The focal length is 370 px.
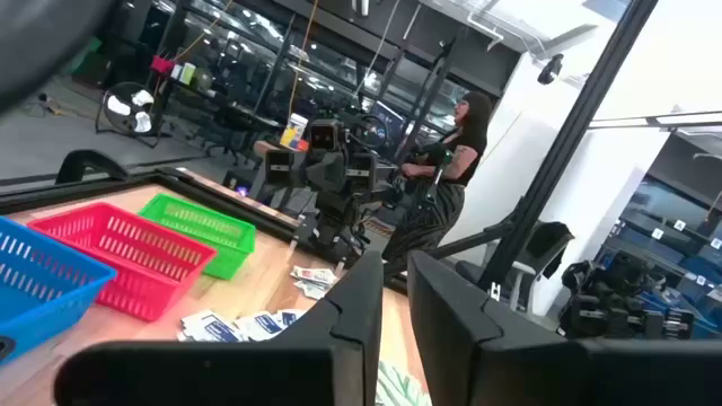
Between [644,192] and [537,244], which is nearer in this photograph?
[537,244]

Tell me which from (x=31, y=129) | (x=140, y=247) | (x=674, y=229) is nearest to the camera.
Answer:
(x=140, y=247)

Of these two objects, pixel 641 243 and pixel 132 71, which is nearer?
pixel 641 243

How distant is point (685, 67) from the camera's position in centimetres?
277.9

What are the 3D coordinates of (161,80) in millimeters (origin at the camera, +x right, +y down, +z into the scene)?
(-2132, -1329, 3835)

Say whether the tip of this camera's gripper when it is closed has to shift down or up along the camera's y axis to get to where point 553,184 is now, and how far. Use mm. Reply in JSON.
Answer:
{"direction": "up", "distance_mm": 63}

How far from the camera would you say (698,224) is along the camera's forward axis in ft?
11.435

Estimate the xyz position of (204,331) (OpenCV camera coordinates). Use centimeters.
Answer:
(-17.2, 13.6, 39.5)

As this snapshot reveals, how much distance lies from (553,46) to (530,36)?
24.2 centimetres

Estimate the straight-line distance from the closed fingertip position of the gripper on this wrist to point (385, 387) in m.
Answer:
0.381

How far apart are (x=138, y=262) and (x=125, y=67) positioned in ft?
15.510

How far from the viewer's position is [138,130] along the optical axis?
3.672 m

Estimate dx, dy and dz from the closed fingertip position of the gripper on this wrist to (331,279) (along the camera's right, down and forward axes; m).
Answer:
(-0.071, 0.119, 0.581)

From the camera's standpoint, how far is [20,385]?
0.859ft

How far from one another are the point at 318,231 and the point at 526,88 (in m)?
3.777

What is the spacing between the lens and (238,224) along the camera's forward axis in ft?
1.970

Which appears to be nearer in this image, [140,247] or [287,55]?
[140,247]

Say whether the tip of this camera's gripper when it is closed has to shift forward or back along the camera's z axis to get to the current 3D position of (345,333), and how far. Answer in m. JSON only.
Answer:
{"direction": "back", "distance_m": 0.049}

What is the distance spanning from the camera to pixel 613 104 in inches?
133.20

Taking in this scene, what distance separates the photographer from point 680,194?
3.513m

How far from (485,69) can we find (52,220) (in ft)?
13.966

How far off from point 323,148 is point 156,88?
4.024 meters

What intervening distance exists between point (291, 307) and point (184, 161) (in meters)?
3.727

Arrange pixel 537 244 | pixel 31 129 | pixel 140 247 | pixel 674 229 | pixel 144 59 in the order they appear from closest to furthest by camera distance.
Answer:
pixel 140 247, pixel 537 244, pixel 31 129, pixel 674 229, pixel 144 59

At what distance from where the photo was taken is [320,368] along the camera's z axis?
35mm

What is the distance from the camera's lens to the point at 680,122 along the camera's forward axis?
290.2 centimetres

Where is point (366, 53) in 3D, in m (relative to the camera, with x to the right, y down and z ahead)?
(0.028, -1.643, 3.925)
